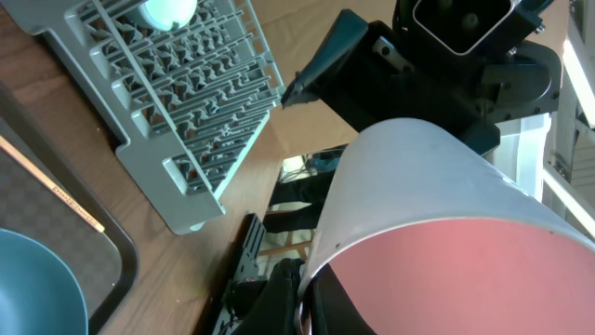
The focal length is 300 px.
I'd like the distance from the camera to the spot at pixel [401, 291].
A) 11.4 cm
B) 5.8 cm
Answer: A) 11.4 cm
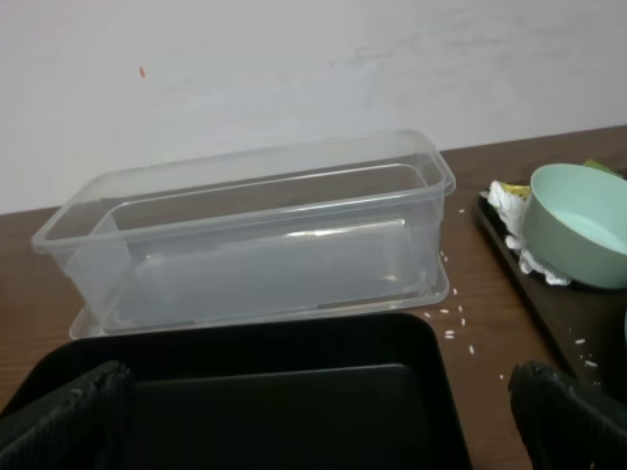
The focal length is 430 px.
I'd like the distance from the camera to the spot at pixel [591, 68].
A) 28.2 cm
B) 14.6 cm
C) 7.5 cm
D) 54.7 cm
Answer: D) 54.7 cm
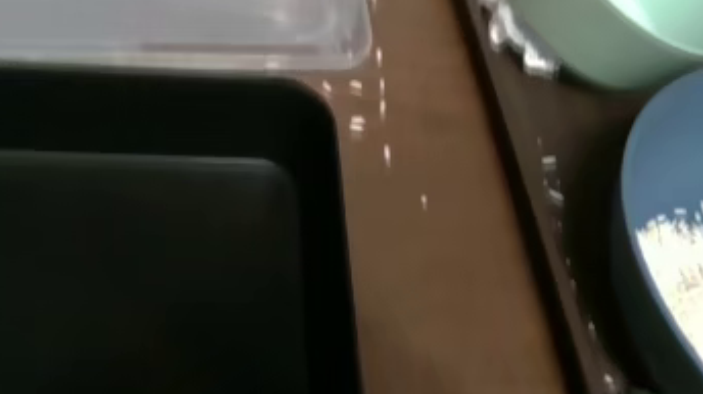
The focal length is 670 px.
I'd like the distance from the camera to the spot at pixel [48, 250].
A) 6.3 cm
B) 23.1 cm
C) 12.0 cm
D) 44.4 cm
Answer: B) 23.1 cm
